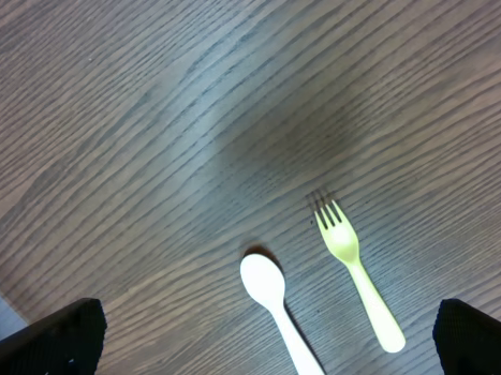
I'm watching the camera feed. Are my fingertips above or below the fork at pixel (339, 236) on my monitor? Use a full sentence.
The fingertips appear below the fork at pixel (339, 236) in the image.
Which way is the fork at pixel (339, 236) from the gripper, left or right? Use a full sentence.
From the hand's current position, the fork at pixel (339, 236) is to the right.
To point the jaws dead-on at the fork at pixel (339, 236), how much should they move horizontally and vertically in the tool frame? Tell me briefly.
You'd move 2.3 in right and 3.1 in down.
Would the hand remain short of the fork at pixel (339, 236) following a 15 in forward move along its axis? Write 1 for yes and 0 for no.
0
